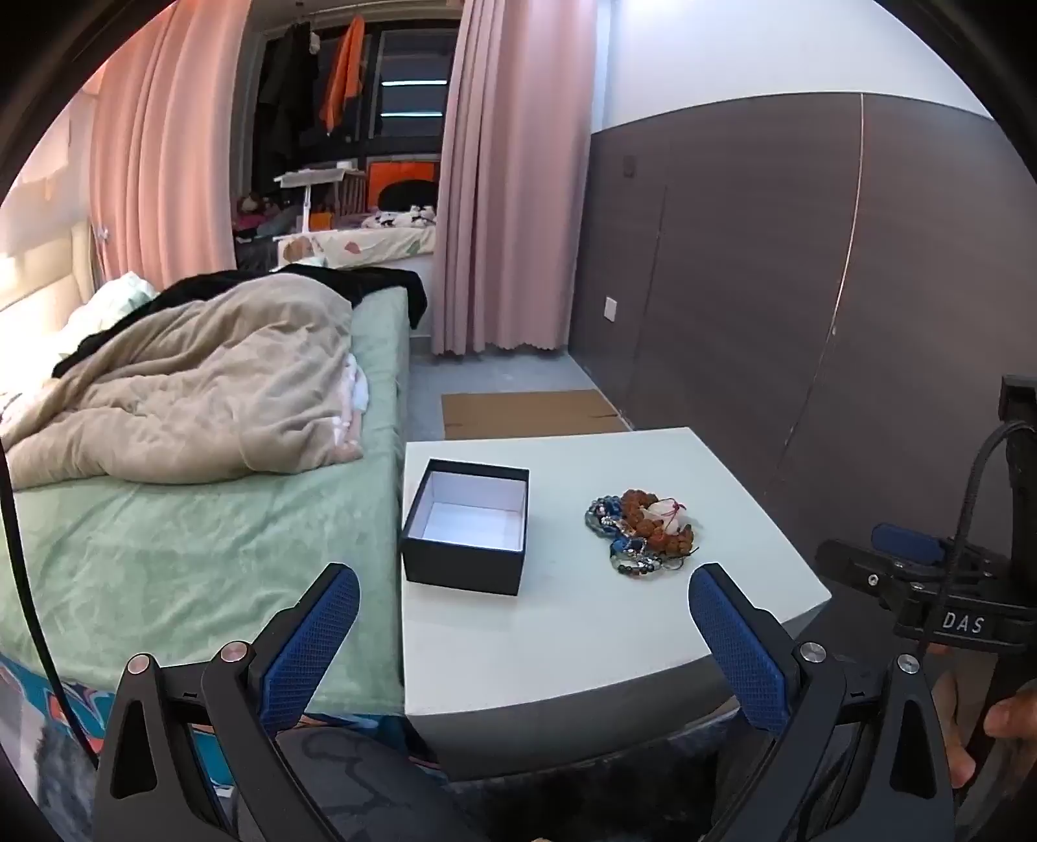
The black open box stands 6.0 centimeters high.
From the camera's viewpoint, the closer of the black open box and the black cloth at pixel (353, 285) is the black open box.
